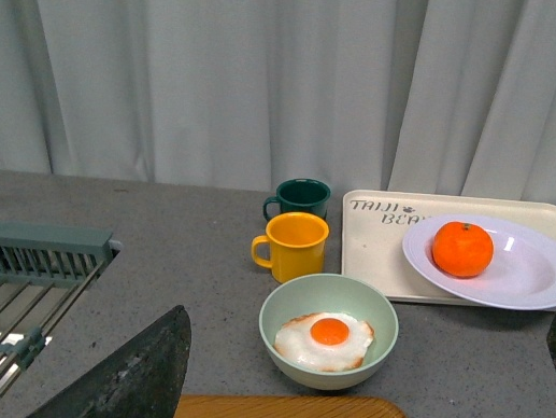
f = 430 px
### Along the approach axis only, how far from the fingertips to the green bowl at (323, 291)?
approximately 30.1 cm

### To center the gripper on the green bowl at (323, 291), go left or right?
left

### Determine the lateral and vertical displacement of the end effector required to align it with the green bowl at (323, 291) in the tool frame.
1.3 cm to the left and 21.2 cm down

